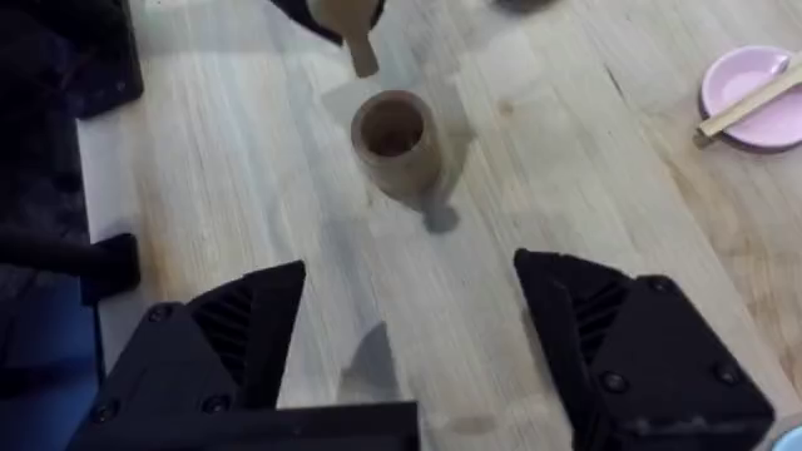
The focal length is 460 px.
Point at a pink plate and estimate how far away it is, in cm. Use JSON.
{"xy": [744, 69], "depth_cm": 33.6}
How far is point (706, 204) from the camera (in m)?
0.318
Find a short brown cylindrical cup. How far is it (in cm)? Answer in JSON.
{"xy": [394, 135], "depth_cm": 35.6}
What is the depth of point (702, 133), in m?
0.317
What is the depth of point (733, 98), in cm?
33.3
